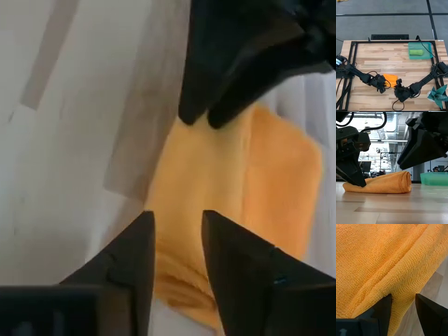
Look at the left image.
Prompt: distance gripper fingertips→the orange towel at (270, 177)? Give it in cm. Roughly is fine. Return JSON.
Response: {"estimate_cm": 15}

